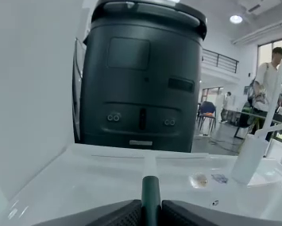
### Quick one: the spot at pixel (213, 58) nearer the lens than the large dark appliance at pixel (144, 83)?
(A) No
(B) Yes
(A)

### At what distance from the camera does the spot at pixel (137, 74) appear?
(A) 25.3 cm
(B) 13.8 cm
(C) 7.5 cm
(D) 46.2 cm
(D)

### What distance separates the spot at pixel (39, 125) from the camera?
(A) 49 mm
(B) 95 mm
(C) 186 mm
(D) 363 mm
(C)

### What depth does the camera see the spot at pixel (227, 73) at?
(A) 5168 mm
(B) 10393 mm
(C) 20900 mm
(A)

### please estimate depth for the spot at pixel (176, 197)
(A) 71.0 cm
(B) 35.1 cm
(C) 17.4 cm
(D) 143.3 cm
(C)

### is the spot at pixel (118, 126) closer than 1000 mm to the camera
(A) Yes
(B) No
(A)

